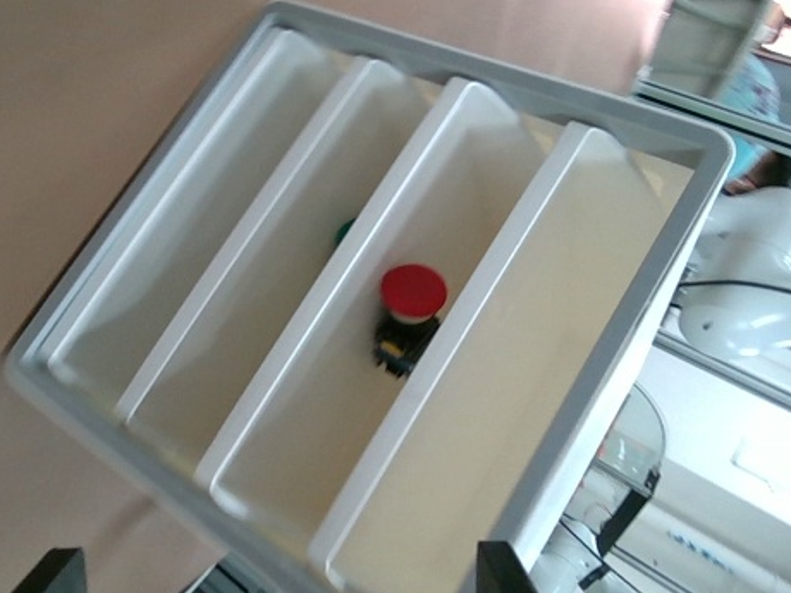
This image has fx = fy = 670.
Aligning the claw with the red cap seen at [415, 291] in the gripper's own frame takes 2.4 in to the right and 2.1 in up.
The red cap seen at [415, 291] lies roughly 9.6 in from the fingertips.
